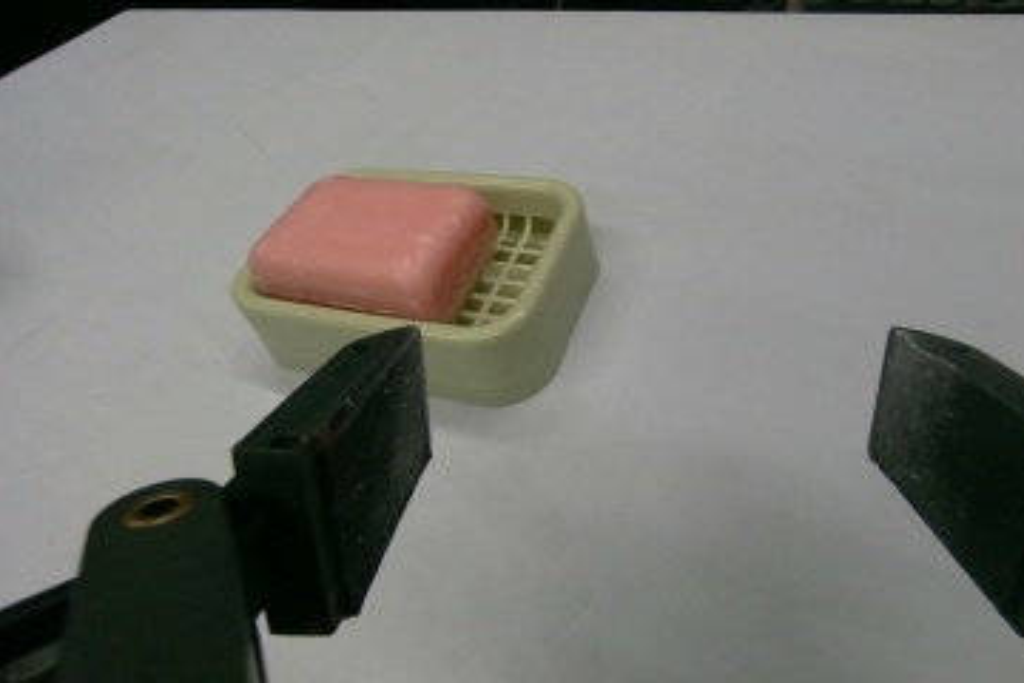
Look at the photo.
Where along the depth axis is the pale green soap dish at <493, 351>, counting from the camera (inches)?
~7.6 in.
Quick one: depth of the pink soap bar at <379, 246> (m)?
~0.206 m.
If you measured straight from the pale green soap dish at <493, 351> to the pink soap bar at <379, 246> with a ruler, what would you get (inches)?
~2.2 in.
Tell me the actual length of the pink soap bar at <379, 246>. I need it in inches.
~3.1 in.
